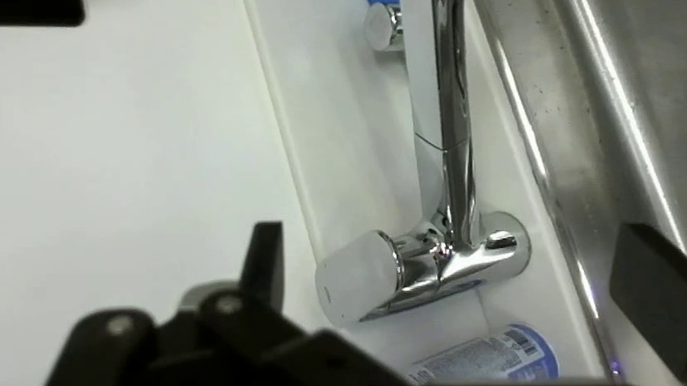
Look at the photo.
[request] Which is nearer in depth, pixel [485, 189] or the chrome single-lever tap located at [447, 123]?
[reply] The chrome single-lever tap located at [447, 123]
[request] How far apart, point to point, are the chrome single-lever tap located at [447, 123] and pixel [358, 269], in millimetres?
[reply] 111mm
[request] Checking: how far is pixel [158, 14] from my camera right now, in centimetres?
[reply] 50.0cm
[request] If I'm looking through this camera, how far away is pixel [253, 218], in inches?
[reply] 19.4in
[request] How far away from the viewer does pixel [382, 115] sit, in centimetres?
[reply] 58.8cm
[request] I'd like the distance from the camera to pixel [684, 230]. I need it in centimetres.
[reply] 55.7cm
